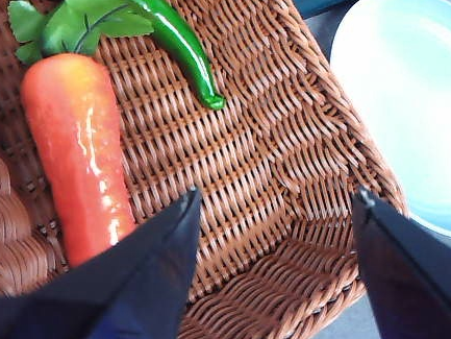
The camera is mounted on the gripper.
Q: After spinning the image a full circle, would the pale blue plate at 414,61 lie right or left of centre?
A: Right
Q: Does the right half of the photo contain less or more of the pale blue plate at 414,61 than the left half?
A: More
